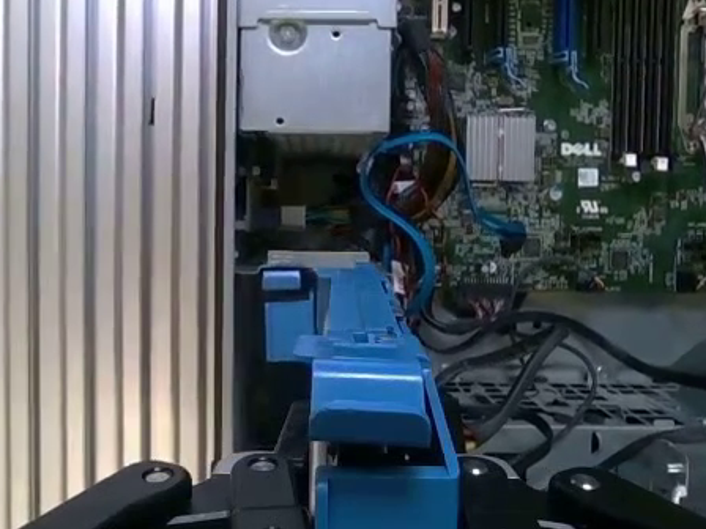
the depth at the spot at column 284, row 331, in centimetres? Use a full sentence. The camera is separated from the spot at column 284, row 331 by 26.9 cm.
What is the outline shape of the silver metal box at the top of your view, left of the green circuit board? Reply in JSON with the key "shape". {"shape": "rectangular"}
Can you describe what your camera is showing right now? My gripper is over the inside of an open computer, with a blue part between my fingers, a green Dell circuit board at the upper right, loose cables, and a ridged pale surface on the left.
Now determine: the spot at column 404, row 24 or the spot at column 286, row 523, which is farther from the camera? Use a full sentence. For the spot at column 404, row 24 versus the spot at column 286, row 523, the deeper object is the spot at column 404, row 24.
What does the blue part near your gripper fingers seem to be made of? It seems to be made of plastic.
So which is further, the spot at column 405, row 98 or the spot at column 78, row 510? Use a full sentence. Between the spot at column 405, row 98 and the spot at column 78, row 510, the greater distance from the camera belongs to the spot at column 405, row 98.
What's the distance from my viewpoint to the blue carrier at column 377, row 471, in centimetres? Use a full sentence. The depth of the blue carrier at column 377, row 471 is 10.8 cm.
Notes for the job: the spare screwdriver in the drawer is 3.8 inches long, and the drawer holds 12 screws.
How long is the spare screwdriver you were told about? 3.8 inches
